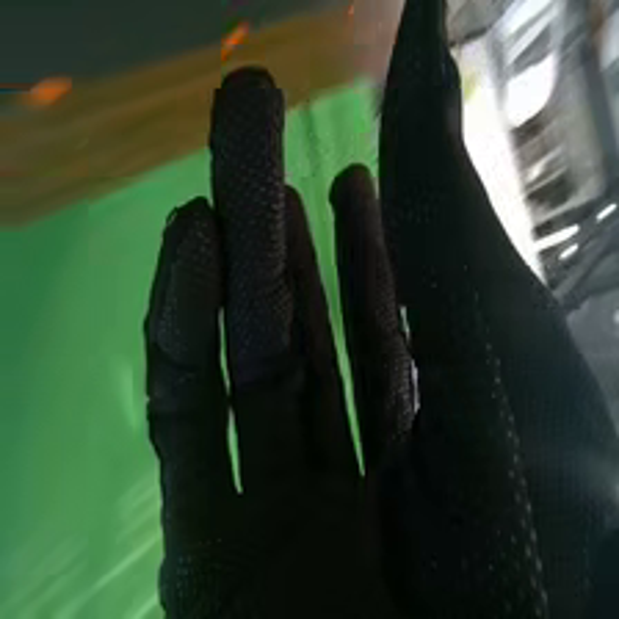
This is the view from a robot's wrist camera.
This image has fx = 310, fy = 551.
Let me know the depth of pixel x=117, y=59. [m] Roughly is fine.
0.24 m

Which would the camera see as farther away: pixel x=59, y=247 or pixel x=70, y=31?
pixel x=59, y=247

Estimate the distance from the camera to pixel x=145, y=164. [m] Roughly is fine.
0.36 m

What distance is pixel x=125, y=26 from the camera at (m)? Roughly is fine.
0.23 m

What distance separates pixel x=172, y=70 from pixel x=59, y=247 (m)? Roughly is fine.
0.19 m

